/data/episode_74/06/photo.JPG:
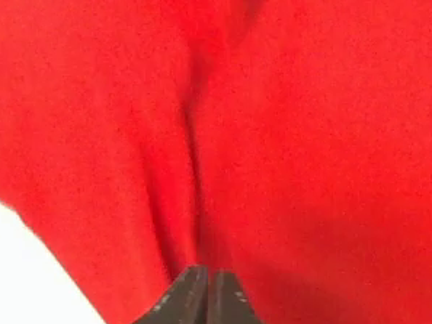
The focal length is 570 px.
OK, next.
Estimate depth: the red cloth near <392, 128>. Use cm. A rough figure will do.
20 centimeters
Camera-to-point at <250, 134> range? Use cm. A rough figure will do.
21 centimeters
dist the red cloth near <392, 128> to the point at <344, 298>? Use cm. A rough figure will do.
7 centimeters
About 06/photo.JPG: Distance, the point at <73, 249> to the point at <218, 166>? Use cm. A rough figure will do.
7 centimeters
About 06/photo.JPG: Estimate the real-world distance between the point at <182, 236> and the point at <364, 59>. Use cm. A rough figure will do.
9 centimeters
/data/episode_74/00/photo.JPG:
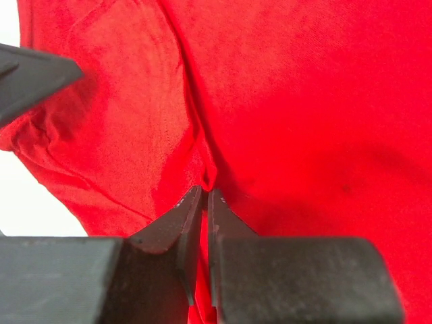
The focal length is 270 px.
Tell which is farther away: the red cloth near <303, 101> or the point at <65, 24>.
the point at <65, 24>
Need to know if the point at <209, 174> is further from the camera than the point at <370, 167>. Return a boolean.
true
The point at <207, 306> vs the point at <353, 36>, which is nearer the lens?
the point at <353, 36>
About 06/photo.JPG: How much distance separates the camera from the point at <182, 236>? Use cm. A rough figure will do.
22 centimeters
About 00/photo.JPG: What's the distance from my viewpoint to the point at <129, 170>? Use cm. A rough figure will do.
21 centimeters
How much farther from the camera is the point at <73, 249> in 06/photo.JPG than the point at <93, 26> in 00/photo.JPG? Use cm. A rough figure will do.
4 centimeters
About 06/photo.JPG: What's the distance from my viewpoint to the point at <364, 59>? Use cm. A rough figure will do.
20 centimeters
